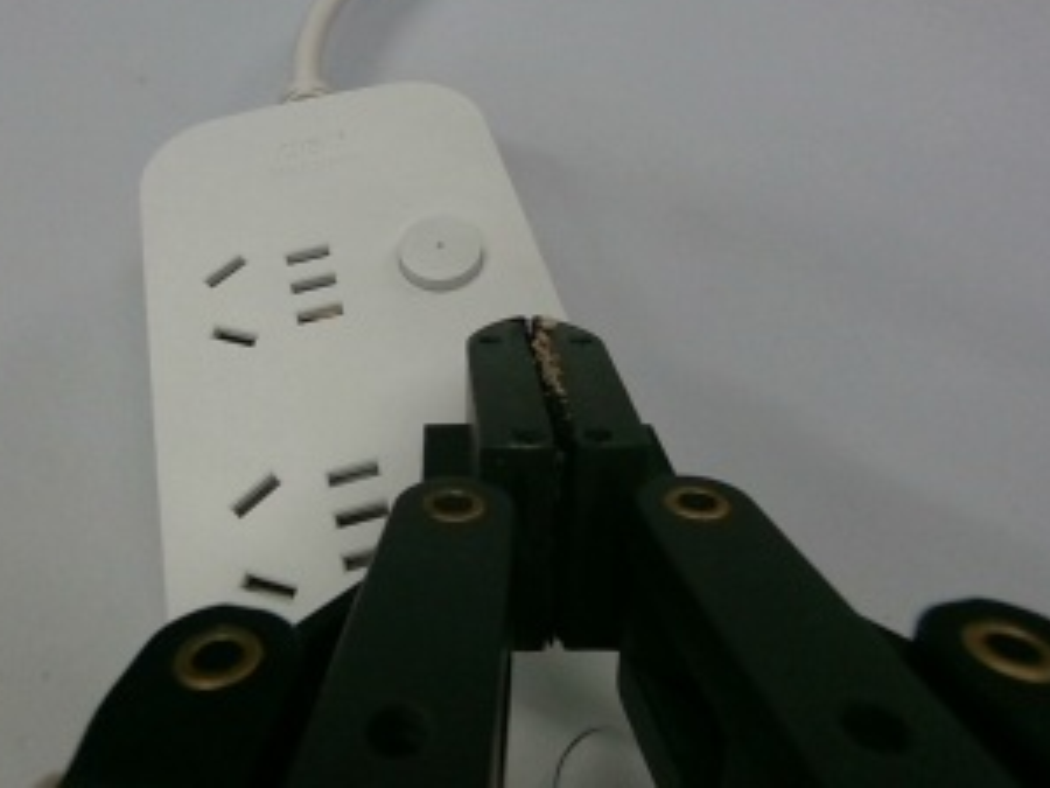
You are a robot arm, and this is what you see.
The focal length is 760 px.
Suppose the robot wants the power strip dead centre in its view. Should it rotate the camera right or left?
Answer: left
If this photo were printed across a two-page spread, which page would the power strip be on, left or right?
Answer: left
